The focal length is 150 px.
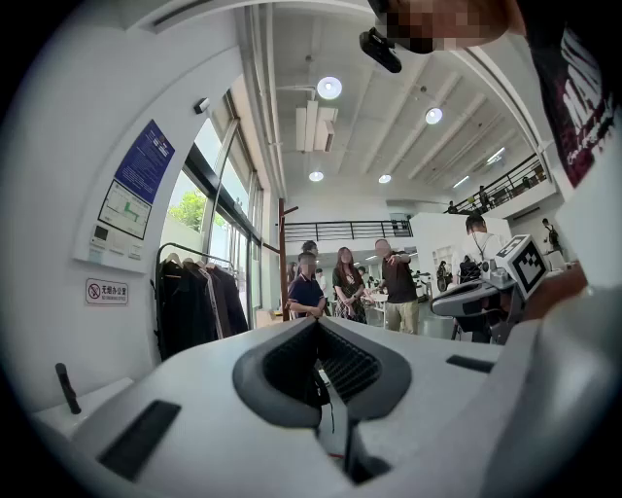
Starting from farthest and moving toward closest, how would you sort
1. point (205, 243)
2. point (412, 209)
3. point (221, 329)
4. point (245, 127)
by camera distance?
1. point (412, 209)
2. point (245, 127)
3. point (205, 243)
4. point (221, 329)

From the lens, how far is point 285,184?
16.774 feet

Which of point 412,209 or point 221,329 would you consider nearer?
point 221,329

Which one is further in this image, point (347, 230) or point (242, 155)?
point (347, 230)

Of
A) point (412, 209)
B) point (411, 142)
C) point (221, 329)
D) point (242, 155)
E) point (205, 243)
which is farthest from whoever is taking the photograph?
point (412, 209)

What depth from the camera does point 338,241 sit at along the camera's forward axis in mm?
5525

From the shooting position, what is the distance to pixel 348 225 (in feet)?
18.574

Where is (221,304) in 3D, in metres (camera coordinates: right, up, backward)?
(-0.677, -0.425, -0.938)

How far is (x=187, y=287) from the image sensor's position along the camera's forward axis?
707 mm

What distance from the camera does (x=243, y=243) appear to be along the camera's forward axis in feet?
9.922

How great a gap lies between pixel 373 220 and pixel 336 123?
3.791 metres

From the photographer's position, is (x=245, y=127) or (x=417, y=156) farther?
(x=417, y=156)

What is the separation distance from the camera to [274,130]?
2.942m

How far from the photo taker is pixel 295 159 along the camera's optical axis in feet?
16.092

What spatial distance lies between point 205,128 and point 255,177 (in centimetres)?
252.6

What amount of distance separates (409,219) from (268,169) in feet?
19.731

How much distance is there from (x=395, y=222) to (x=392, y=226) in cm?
26.1

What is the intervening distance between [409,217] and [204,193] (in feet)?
23.892

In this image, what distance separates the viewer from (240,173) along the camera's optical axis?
3.122 metres

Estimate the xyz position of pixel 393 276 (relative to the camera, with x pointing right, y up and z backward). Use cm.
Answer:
(99.7, -36.6, -167.8)

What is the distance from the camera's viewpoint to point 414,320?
1.475 m

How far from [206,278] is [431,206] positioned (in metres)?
8.599

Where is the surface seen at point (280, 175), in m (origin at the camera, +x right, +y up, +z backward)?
(-1.103, 2.429, -4.605)
